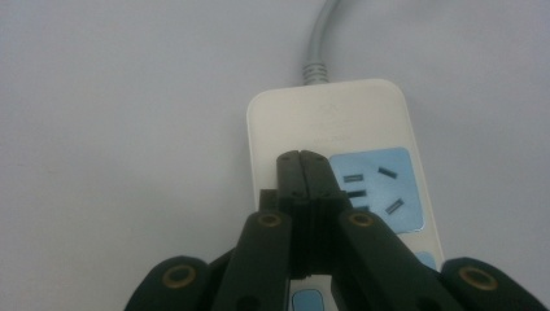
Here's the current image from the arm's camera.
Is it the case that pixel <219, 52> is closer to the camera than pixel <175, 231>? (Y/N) N
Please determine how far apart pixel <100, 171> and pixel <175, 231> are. About 2.0 inches.
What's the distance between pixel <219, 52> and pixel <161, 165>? ~2.8 inches
